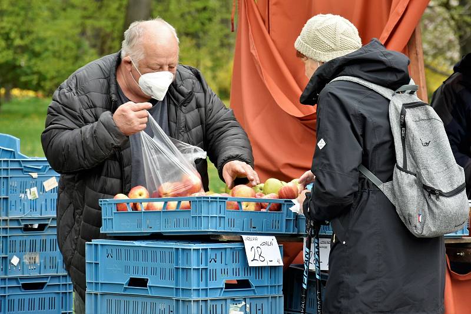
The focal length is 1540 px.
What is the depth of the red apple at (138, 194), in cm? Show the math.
Edge pixels: (138, 185), (138, 210)
Real size ≈ 12.7 cm
Size in the image = 210 - 185 = 25 px
Distance from the camera = focal length × real size / size in the image = 1540 × 12.7 / 25 = 782.3 cm
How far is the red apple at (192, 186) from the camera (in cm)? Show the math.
Edge pixels: (186, 175), (192, 194)
Real size ≈ 10.5 cm
Size in the image = √((192 - 186)² + (194 - 175)²) = 20 px
Distance from the camera = focal length × real size / size in the image = 1540 × 10.5 / 20 = 808.5 cm
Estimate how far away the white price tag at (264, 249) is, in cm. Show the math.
Edge pixels: (241, 236), (283, 265)
Real size ≈ 23.3 cm
Size in the image = √((283 - 241)² + (265 - 236)²) = 51 px
Distance from the camera = focal length × real size / size in the image = 1540 × 23.3 / 51 = 703.6 cm
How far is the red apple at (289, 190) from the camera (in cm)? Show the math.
Edge pixels: (278, 191), (298, 191)
Real size ≈ 10.6 cm
Size in the image = 298 - 278 = 20 px
Distance from the camera = focal length × real size / size in the image = 1540 × 10.6 / 20 = 816.2 cm
